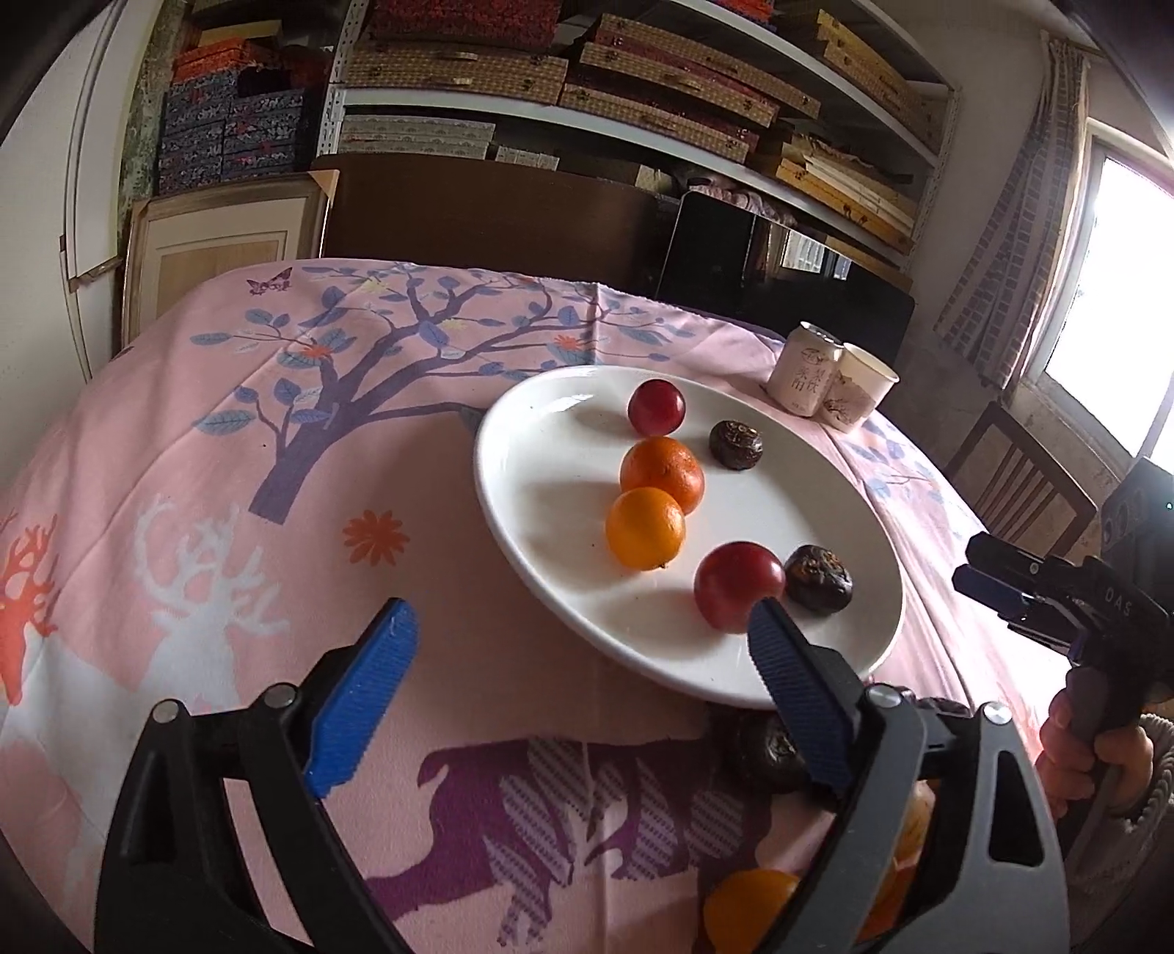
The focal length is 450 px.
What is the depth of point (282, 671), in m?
0.133
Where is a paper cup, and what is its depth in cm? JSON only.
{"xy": [862, 379], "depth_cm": 39.6}
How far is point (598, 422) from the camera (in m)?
0.299
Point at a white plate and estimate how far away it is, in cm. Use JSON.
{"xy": [556, 439], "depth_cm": 26.9}
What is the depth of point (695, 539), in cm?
24.2
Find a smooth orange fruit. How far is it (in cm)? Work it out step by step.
Position in the image: (658, 461)
Edge pixels: (625, 456), (704, 485)
Size in the image = sqrt((704 - 625)**2 + (485 - 456)**2) = 84 px
True size ~ 4.3 cm
Depth = focal length * true size / size in the image = 450 * 4.3 / 84 = 23.0 cm
